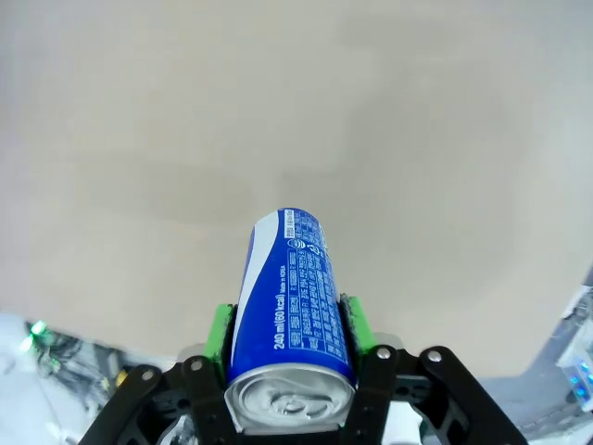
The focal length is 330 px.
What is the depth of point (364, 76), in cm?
22.8
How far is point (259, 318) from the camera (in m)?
0.126
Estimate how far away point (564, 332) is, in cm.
150.9
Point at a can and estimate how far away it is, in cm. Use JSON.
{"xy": [291, 375], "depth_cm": 10.4}
